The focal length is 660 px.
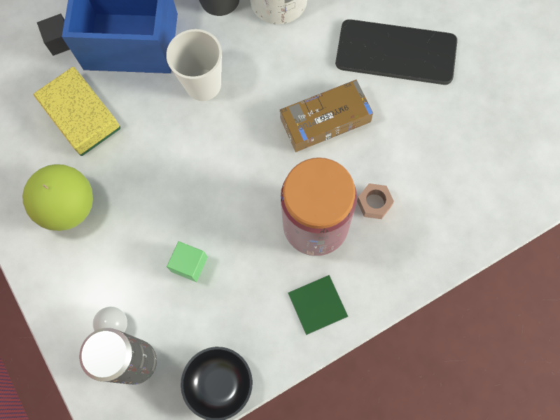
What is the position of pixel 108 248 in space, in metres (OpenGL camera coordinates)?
(-0.215, -0.049, -0.832)

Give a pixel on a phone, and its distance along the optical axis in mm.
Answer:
(397, 52), 889 mm

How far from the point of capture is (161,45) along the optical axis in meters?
0.834

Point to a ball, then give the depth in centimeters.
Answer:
(110,319), 76.8 centimeters

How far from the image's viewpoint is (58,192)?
776 mm

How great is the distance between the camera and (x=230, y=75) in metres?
0.895

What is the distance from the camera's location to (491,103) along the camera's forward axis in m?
0.873

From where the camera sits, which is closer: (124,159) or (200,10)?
(124,159)

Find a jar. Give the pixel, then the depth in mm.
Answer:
[318,206], 695 mm

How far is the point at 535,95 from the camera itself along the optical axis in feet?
2.871

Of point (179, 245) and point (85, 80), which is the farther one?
point (85, 80)

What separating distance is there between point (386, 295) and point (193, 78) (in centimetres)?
35.3

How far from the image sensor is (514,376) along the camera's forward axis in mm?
1364

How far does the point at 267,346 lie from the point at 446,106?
389 millimetres

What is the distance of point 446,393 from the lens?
1.359 metres

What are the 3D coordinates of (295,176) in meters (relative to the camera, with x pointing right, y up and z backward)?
(0.017, 0.036, -0.705)

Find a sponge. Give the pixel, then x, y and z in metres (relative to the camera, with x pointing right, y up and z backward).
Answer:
(77,111), at (-0.261, 0.127, -0.852)

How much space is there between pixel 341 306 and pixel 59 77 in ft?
1.541

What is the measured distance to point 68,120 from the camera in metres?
0.849

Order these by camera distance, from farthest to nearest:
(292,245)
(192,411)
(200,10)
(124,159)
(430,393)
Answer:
1. (430,393)
2. (200,10)
3. (124,159)
4. (292,245)
5. (192,411)

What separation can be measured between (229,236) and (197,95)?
0.192 meters
